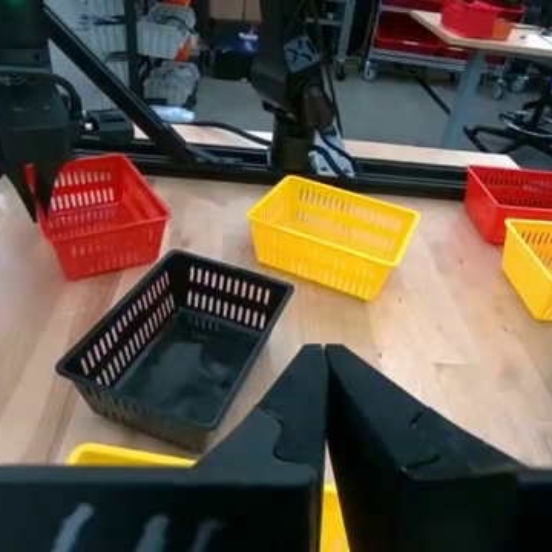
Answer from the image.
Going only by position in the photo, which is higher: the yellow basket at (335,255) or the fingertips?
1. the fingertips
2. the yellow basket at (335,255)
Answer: 2
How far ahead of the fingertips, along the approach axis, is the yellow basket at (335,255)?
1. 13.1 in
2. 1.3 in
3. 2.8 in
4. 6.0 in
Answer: 1
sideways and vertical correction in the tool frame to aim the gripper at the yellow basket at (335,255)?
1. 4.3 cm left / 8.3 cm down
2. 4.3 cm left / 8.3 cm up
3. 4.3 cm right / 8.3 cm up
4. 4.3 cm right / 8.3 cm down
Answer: 4
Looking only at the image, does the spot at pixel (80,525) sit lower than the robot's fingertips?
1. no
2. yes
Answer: 2
